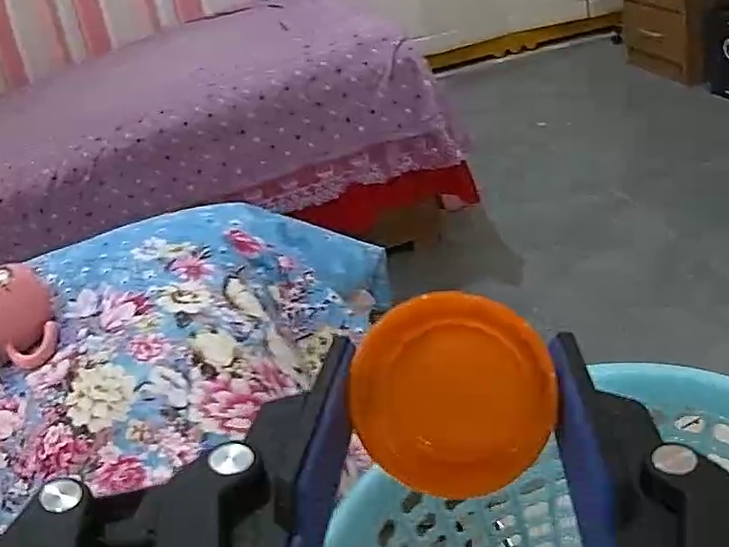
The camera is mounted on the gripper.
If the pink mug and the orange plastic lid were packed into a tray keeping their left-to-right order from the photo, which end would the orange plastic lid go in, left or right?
right
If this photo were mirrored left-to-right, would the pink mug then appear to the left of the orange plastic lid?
no
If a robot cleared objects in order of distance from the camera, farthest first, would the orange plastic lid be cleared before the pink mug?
no
